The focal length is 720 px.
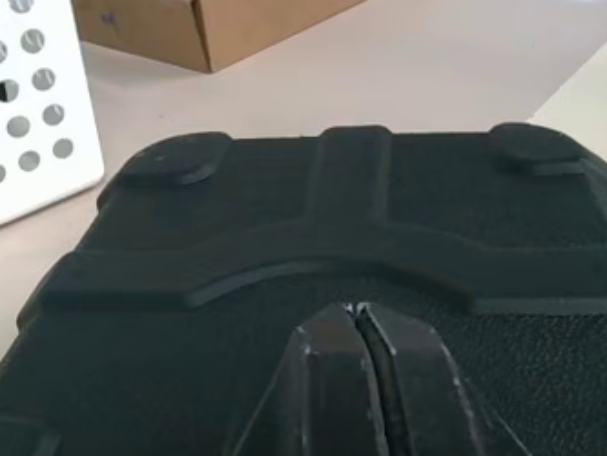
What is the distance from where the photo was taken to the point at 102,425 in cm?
11.7

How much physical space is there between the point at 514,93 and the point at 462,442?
0.988ft

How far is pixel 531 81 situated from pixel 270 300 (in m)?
0.258

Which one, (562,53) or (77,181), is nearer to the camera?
(77,181)

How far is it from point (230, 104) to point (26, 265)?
14.6 centimetres

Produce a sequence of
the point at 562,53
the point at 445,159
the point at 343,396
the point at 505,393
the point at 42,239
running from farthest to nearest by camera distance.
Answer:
1. the point at 562,53
2. the point at 42,239
3. the point at 445,159
4. the point at 505,393
5. the point at 343,396

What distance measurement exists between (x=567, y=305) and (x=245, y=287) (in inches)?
2.34

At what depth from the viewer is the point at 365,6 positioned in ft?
1.549

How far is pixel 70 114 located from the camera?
28.5cm

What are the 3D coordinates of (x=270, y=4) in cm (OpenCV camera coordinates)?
(-1.9, -12.6, 42.2)

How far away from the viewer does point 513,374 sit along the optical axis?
109mm

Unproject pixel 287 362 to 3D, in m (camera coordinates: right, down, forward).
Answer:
(-0.002, 0.015, 0.078)

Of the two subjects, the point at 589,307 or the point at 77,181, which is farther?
the point at 77,181

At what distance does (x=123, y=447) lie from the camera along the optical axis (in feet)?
0.367

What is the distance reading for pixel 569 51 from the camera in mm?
380

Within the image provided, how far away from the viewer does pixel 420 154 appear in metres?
0.186

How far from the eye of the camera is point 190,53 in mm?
412

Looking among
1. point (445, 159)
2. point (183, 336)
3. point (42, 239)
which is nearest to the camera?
point (183, 336)

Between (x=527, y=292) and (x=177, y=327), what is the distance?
0.207 ft

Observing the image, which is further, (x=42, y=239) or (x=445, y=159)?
(x=42, y=239)

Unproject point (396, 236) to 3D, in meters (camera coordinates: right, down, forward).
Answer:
(0.019, 0.002, 0.150)

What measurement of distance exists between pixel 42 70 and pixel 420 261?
19.3 cm

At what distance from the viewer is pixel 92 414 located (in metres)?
0.119
